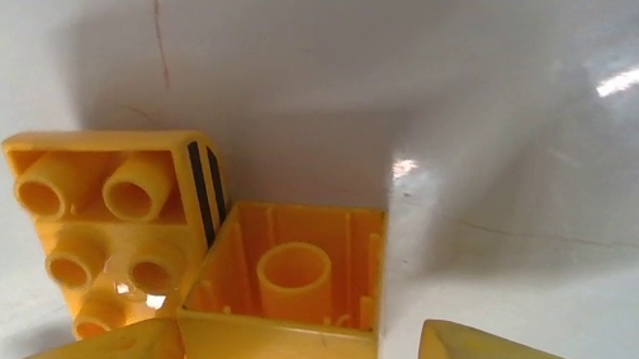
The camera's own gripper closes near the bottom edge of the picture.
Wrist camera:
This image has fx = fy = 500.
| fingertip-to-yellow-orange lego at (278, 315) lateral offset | Left 4 mm |
